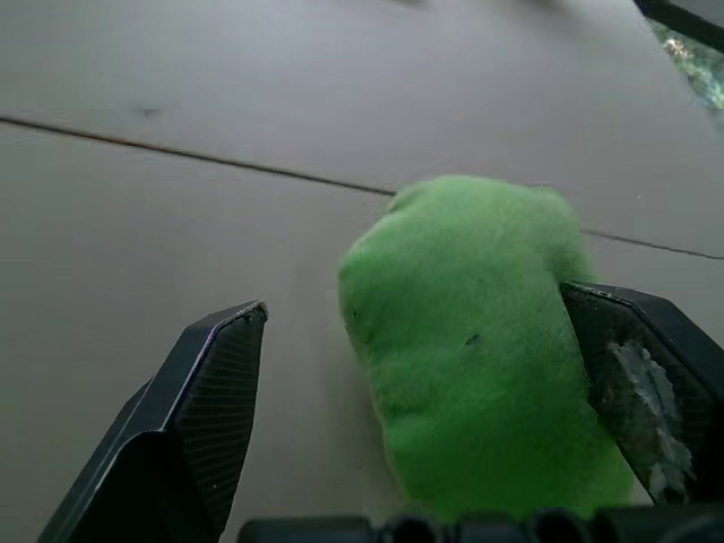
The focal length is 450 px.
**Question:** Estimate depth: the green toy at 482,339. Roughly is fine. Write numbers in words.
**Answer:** Nine centimetres.

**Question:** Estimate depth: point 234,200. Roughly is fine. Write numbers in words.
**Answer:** Sixteen centimetres.

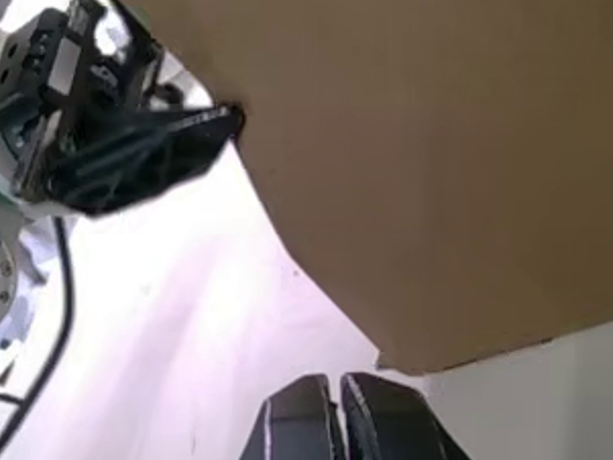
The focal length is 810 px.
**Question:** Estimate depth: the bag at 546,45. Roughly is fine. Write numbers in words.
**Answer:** Fifteen centimetres.

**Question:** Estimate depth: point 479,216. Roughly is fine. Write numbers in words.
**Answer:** Eighteen centimetres.

